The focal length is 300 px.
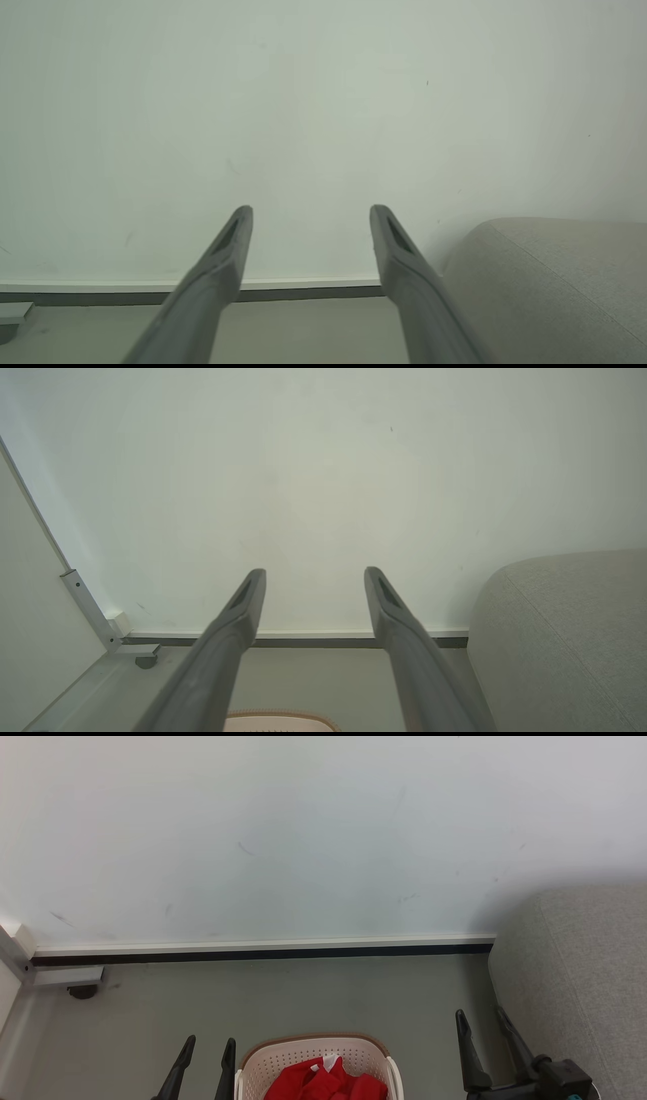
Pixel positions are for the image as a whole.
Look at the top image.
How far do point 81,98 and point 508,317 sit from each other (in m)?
0.880

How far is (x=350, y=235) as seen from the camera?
2.410ft

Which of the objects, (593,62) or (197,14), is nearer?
(197,14)

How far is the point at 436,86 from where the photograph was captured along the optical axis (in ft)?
2.163

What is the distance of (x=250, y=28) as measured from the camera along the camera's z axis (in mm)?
524

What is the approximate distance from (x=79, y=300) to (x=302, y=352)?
50.7cm

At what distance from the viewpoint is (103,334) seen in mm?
548

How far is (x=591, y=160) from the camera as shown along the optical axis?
0.865 m

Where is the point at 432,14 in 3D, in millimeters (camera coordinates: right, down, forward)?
(213, -327, 604)

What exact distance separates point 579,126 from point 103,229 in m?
1.186

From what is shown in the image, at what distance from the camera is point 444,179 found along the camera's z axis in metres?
0.754

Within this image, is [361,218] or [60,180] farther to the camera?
[361,218]

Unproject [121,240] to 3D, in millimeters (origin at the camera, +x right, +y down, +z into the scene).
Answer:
(-423, 123, 578)

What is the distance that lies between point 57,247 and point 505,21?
1.043m

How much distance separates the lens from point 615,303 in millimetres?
442

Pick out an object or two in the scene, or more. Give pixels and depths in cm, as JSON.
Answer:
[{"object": "seat", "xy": [573, 303], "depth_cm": 47.4}]

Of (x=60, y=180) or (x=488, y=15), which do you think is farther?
(x=488, y=15)

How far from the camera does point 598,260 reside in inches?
20.99
